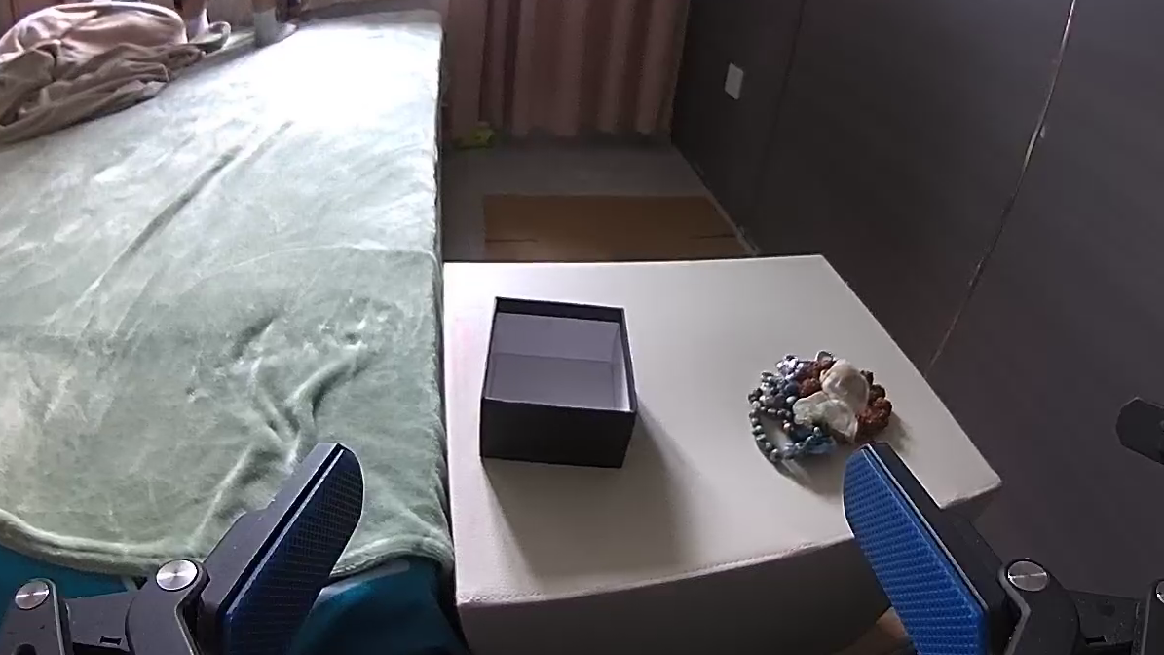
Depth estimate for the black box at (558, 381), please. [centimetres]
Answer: In this image, the depth of the black box at (558, 381) is roughly 41.6 cm.
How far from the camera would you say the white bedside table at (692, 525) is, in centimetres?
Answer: The distance from the camera to the white bedside table at (692, 525) is 37.6 cm.
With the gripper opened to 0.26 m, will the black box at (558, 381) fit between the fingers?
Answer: Yes
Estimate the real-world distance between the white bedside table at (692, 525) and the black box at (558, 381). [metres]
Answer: The segment joining the white bedside table at (692, 525) and the black box at (558, 381) has a length of 0.137 m.
